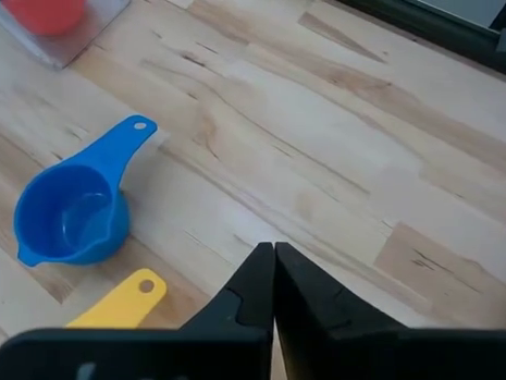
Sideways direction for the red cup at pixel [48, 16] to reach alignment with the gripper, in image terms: right.
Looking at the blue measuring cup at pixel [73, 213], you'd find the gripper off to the right in this shot.
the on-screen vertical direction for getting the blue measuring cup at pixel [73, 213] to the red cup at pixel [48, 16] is up
